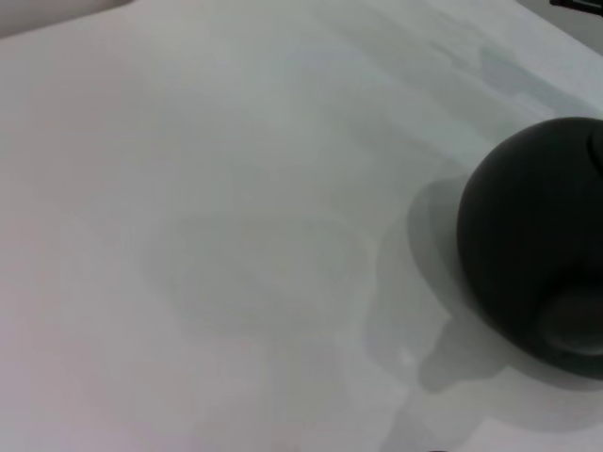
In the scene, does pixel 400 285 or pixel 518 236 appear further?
pixel 400 285

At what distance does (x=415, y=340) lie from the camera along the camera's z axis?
10.15 inches

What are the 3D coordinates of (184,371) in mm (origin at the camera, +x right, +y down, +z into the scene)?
(-41, 53, 213)

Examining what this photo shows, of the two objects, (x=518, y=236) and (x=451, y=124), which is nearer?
(x=518, y=236)

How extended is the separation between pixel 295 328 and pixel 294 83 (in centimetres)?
18.4

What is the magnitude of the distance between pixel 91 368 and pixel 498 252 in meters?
0.166

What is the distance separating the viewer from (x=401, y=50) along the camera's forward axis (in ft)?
1.452

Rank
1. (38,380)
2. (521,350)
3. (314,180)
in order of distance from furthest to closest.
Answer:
(314,180) → (521,350) → (38,380)

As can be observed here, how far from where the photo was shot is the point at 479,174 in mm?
271

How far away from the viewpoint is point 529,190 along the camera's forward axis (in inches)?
9.27

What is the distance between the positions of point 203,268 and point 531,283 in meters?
0.135

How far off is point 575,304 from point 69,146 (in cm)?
22.6

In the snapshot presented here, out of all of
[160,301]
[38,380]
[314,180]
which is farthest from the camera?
[314,180]

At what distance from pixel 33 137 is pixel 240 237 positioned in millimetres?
106

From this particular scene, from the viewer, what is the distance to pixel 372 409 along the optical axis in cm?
22.7

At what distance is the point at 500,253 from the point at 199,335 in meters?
0.128

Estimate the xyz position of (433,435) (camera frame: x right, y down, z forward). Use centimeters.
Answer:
(5.5, 8.2, 22.8)

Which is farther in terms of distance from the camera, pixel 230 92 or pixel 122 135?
pixel 230 92

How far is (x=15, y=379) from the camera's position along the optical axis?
0.632 feet

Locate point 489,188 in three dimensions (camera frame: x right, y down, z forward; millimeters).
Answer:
(85, -17, 253)

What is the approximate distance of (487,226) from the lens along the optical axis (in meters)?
0.248

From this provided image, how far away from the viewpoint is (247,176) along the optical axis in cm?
29.5

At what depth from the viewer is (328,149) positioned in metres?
0.332
